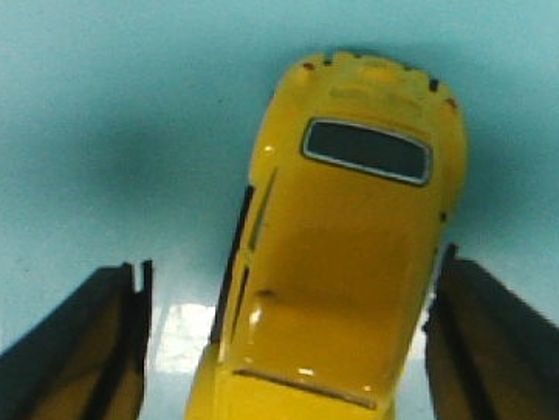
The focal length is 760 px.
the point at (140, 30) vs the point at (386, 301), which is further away point at (140, 30)
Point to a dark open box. not in this picture
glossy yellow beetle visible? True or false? true
